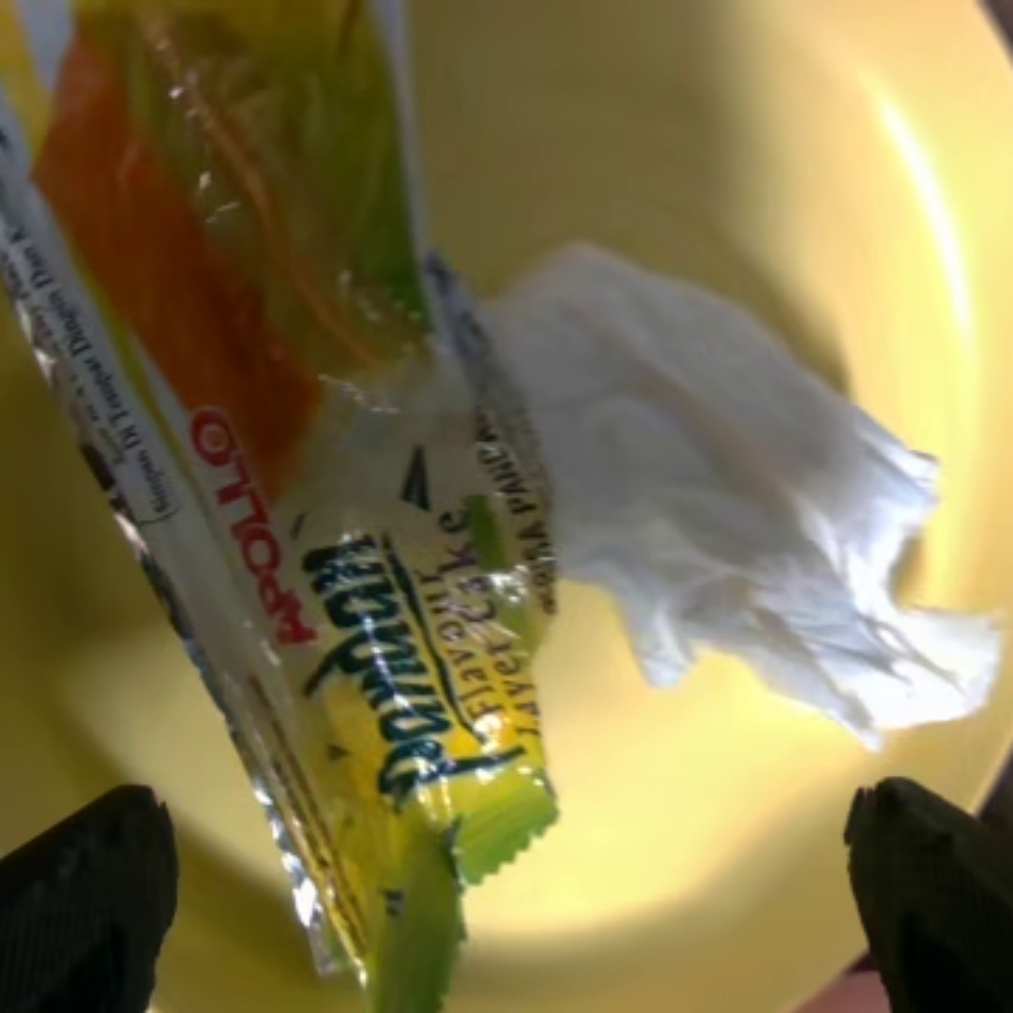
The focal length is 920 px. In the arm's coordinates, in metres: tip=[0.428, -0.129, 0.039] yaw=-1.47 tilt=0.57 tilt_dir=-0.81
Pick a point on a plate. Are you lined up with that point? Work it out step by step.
Plate: pixel (865, 226)
Going straight down, the gripper lands at: (416, 754)
Gap right in the picture: about 0.084 m
Gap up in the picture: about 0.074 m
Picture right, in the arm's axes = (cos(yaw), sin(yaw)) = (cos(-1.47), sin(-1.47)) = (0.101, -0.995)
Picture up, in the arm's axes = (-sin(yaw), cos(yaw)) = (0.995, 0.101)
Move = gap right * picture right + gap up * picture up = 0.084 * (0.101, -0.995) + 0.074 * (0.995, 0.101) = (0.082, -0.076) m
Goal = tip + move = (0.428, -0.129) + (0.082, -0.076) = (0.510, -0.205) m
Distance to move = sqrt(0.082^2 + (-0.076)^2) = 0.112 m
Lined up (within 0.02 m)? 0.112 >= 0.02, so no
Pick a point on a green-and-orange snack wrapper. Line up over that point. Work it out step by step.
Green-and-orange snack wrapper: pixel (274, 479)
Going straight down, the gripper lands at: (416, 754)
Gap right in the picture: about -0.017 m
Gap up in the picture: about 0.036 m
Picture right, in the arm's axes = (cos(yaw), sin(yaw)) = (cos(-1.47), sin(-1.47)) = (0.101, -0.995)
Picture up, in the arm's axes = (-sin(yaw), cos(yaw)) = (0.995, 0.101)
Move = gap right * picture right + gap up * picture up = -0.017 * (0.101, -0.995) + 0.036 * (0.995, 0.101) = (0.034, 0.021) m
Goal = tip + move = (0.428, -0.129) + (0.034, 0.021) = (0.462, -0.108) m
Distance to move = sqrt(0.034^2 + 0.021^2) = 0.040 m
Already lined up (within 0.02 m)? 0.040 >= 0.02, so no
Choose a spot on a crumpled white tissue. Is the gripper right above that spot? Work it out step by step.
Crumpled white tissue: pixel (724, 507)
Going straight down, the gripper lands at: (416, 754)
Gap right in the picture: about 0.045 m
Gap up in the picture: about 0.030 m
Picture right, in the arm's axes = (cos(yaw), sin(yaw)) = (cos(-1.47), sin(-1.47)) = (0.101, -0.995)
Picture up, in the arm's axes = (-sin(yaw), cos(yaw)) = (0.995, 0.101)
Move = gap right * picture right + gap up * picture up = 0.045 * (0.101, -0.995) + 0.030 * (0.995, 0.101) = (0.034, -0.042) m
Goal = tip + move = (0.428, -0.129) + (0.034, -0.042) = (0.462, -0.171) m
Distance to move = sqrt(0.034^2 + (-0.042)^2) = 0.054 m
Lined up (within 0.02 m)? 0.054 >= 0.02, so no
